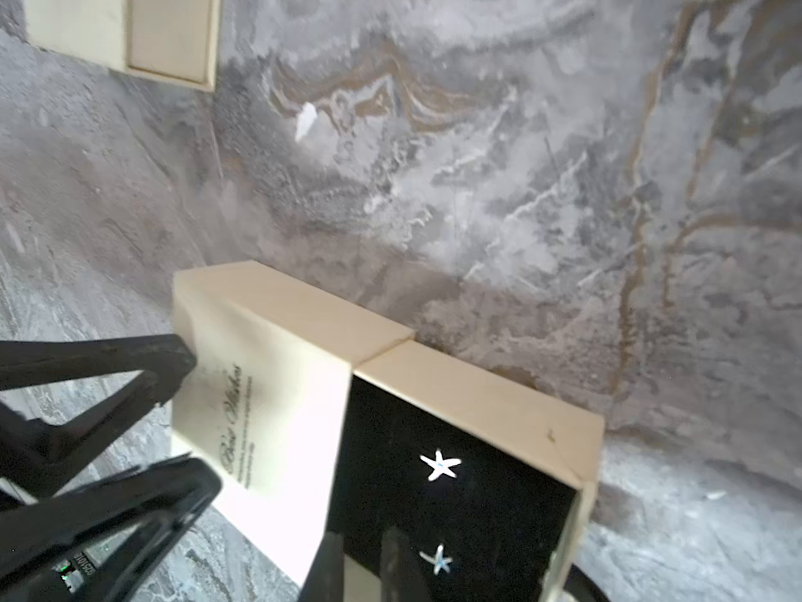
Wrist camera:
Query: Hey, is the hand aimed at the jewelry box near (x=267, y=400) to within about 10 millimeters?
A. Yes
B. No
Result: B
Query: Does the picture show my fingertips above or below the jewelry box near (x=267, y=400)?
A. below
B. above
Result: A
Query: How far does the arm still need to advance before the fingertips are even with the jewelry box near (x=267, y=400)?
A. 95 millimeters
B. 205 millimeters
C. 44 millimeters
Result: C
